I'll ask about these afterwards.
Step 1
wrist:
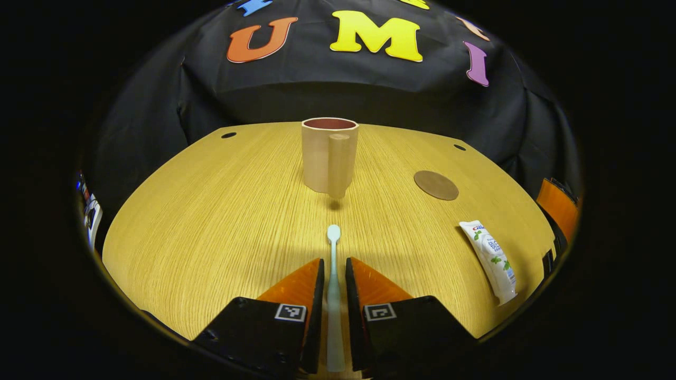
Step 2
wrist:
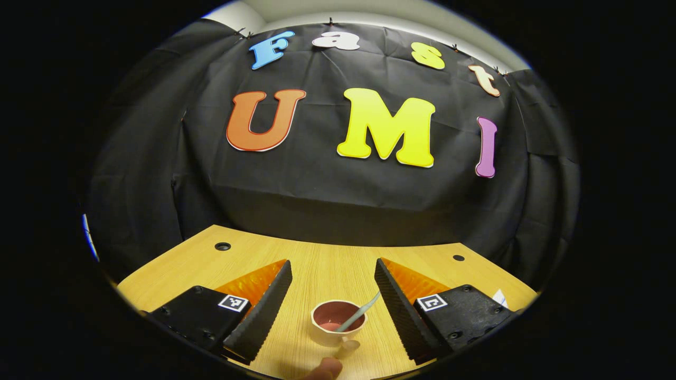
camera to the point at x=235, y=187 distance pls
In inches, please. Seen from the camera, the point at x=235, y=187 lies at a depth of 20.1 in.
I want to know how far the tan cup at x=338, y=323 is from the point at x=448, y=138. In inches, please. distance from the tan cup at x=338, y=323 to the point at x=448, y=138 is roughly 28.2 in
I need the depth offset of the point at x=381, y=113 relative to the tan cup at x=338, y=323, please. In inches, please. The depth of the point at x=381, y=113 minus the depth of the tan cup at x=338, y=323 comes out to 11.6 in.
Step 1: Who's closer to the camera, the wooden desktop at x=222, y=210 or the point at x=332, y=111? Of the wooden desktop at x=222, y=210 and the point at x=332, y=111, the camera is closer to the wooden desktop at x=222, y=210.
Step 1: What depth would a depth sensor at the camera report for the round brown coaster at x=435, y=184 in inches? The distance between the lens and the round brown coaster at x=435, y=184 is 10.7 in.
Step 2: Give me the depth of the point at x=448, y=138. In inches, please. In camera coordinates, the point at x=448, y=138 has a depth of 20.0 in.
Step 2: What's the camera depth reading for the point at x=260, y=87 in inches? The z-distance from the camera to the point at x=260, y=87 is 18.4 in.
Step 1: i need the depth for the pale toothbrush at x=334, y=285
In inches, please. The pale toothbrush at x=334, y=285 has a depth from the camera of 4.8 in.
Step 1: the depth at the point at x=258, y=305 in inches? The point at x=258, y=305 appears at a camera distance of 2.5 in.
